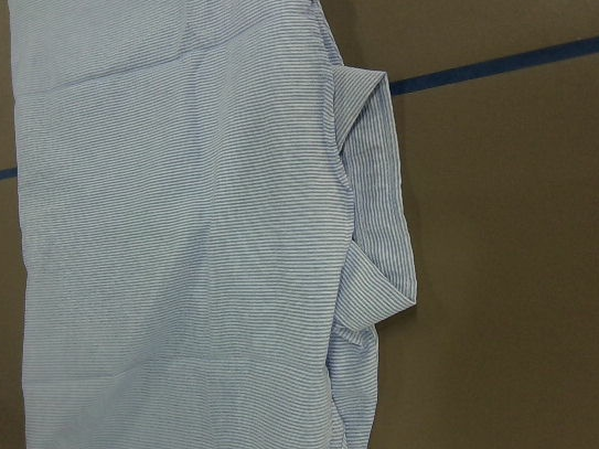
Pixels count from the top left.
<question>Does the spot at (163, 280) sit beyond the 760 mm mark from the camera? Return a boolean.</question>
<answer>False</answer>
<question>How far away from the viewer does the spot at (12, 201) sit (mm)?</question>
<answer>526 mm.</answer>
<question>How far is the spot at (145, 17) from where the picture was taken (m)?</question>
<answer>0.456 m.</answer>
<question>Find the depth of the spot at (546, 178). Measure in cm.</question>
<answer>31.8 cm.</answer>
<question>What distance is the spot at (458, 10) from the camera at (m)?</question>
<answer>0.340 m.</answer>
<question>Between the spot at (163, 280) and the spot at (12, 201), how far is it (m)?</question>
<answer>0.215 m.</answer>
